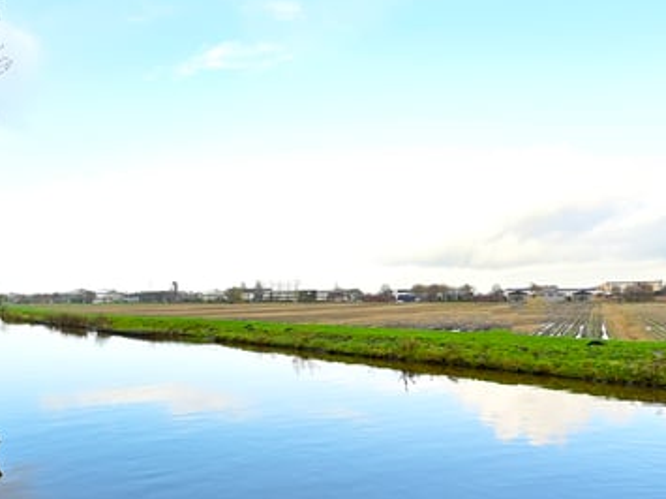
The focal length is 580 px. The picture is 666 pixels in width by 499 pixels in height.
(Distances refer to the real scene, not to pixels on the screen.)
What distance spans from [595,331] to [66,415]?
31959 mm

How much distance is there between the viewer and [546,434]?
12152 millimetres

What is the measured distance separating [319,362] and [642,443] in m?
14.3

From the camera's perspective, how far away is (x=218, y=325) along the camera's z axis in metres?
40.3

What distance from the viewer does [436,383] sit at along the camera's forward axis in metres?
19.0

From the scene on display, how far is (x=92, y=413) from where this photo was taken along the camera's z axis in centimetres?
1242

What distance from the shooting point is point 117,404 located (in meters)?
13.6

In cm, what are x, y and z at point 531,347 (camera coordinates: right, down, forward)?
(714, 388, 2335)

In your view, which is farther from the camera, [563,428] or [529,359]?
[529,359]

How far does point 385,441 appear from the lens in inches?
431

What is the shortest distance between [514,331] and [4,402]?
95.4ft

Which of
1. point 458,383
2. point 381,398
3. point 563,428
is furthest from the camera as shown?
point 458,383

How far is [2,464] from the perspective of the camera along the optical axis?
8.22 metres

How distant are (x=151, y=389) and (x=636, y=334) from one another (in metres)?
27.7

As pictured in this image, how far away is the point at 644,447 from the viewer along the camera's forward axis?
11386 mm

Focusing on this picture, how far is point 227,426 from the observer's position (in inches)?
459

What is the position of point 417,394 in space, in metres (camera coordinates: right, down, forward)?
(2.22, 4.14, 16.60)

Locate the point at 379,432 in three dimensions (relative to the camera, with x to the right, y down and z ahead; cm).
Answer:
(87, 372, 1173)

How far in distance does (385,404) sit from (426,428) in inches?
111

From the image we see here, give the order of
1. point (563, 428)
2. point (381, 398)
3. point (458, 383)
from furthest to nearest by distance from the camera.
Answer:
point (458, 383), point (381, 398), point (563, 428)

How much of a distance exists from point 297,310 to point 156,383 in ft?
178

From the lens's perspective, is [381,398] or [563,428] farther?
[381,398]

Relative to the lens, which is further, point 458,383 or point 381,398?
point 458,383
